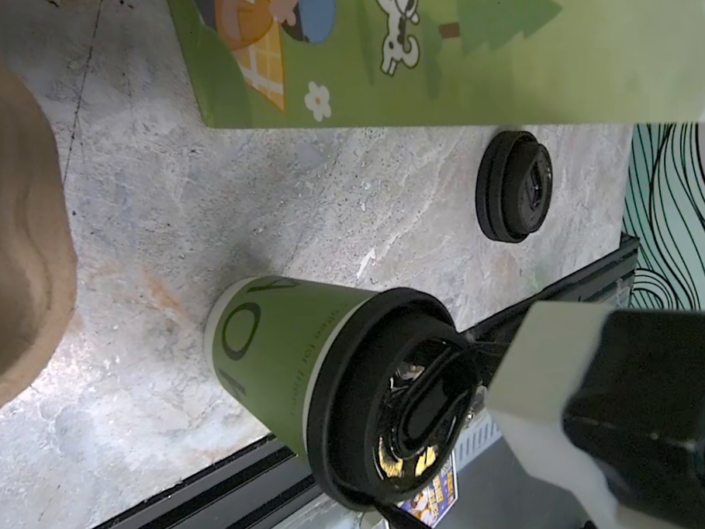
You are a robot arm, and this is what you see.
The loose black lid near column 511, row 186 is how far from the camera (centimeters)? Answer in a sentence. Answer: From the lens, the loose black lid near column 511, row 186 is about 42.5cm away.
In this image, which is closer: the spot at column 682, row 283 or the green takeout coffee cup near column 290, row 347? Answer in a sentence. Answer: Checking the spot at column 682, row 283 against the green takeout coffee cup near column 290, row 347, the one with less depth is the green takeout coffee cup near column 290, row 347.
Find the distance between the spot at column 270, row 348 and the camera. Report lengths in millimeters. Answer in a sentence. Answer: The z-distance from the camera to the spot at column 270, row 348 is 225mm.
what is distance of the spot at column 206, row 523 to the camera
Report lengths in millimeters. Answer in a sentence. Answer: The distance from the camera to the spot at column 206, row 523 is 291mm.
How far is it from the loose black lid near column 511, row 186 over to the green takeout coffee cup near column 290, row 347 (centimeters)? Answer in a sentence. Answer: A string stretched from the loose black lid near column 511, row 186 to the green takeout coffee cup near column 290, row 347 would measure 27.6cm.
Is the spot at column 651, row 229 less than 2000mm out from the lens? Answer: yes
